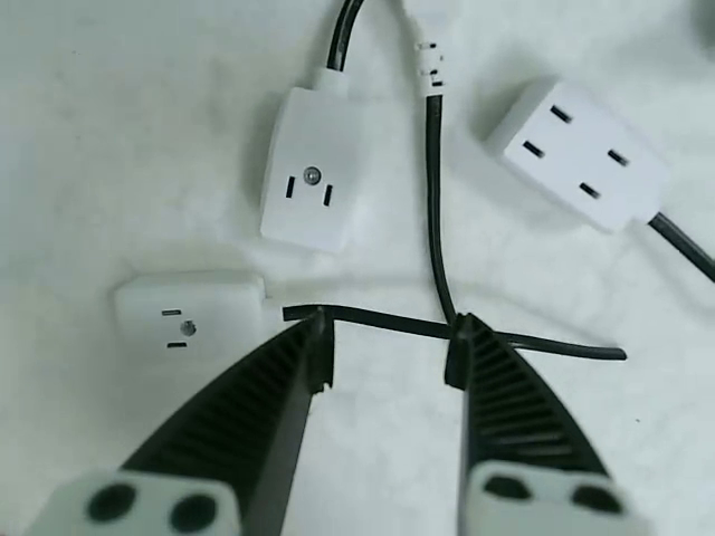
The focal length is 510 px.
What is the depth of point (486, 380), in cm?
10.6
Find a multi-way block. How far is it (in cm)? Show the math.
Location: (575, 150)
Edges: (515, 104), (656, 214)
Size in pixels = √((656 - 515)² + (214 - 104)²) = 179 px
Actual size ≈ 5.7 cm
Distance from the camera = focal length × actual size / size in pixels = 510 × 5.7 / 179 = 16.2 cm
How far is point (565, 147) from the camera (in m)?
0.152
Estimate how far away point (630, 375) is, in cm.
19.3
